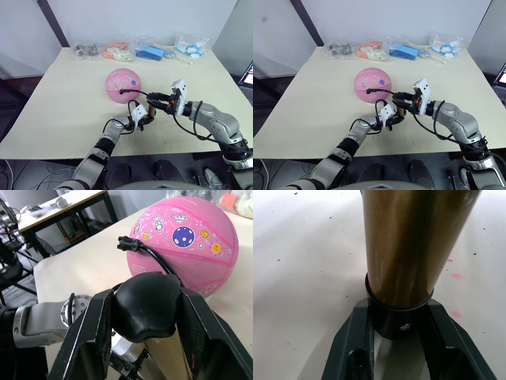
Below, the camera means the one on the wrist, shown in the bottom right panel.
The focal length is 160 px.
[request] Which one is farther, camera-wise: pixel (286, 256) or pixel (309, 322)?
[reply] pixel (286, 256)
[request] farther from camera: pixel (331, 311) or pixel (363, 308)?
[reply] pixel (331, 311)
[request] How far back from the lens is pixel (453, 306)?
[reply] approx. 10 cm
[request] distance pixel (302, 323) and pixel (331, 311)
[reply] approx. 2 cm
